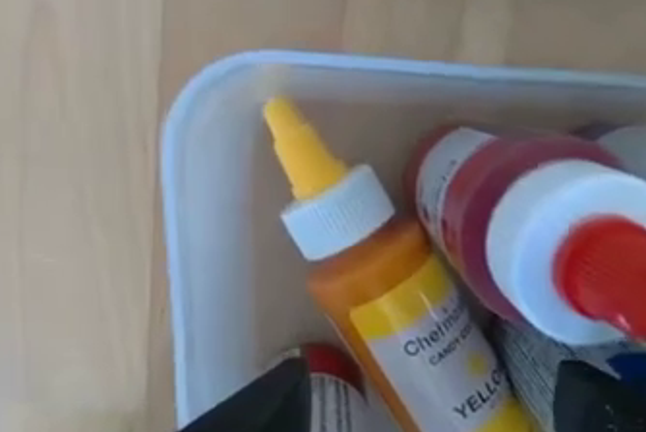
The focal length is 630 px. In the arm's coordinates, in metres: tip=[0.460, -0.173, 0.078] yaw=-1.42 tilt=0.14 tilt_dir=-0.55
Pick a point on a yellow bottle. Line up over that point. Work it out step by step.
Yellow bottle: pixel (412, 355)
Spot straight below the gripper: (404, 303)
Error right in the image ~ 0.003 m
Error up in the image ~ -0.015 m
Image right, in the arm's axes = (cos(yaw), sin(yaw)) = (cos(-1.42), sin(-1.42)) = (0.150, -0.989)
Image up, in the arm's axes = (-sin(yaw), cos(yaw)) = (0.989, 0.150)
Move = error right * image right + error up * image up = 0.003 * (0.150, -0.989) + (-0.015) * (0.989, 0.150) = (-0.014, -0.005) m
New position = tip + move = (0.460, -0.173) + (-0.014, -0.005) = (0.446, -0.178) m
Distance to move = sqrt((-0.014)**2 + (-0.005)**2) = 0.015 m
Lined up before the move (within 0.02 m)? 0.015 < 0.02, so yes
